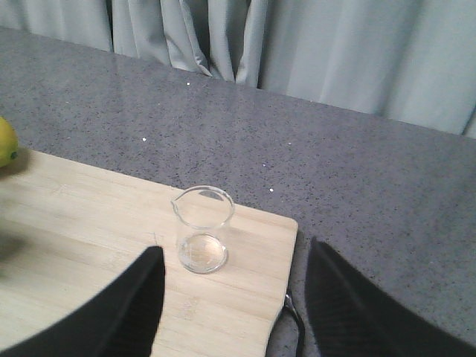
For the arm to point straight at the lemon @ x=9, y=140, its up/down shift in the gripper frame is 0.030 m down.
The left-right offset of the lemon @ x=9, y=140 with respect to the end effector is 0.226 m to the left.
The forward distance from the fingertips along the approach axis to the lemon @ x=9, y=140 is 0.256 m.
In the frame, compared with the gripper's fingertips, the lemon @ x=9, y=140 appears higher.
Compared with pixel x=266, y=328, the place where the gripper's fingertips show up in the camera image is higher.
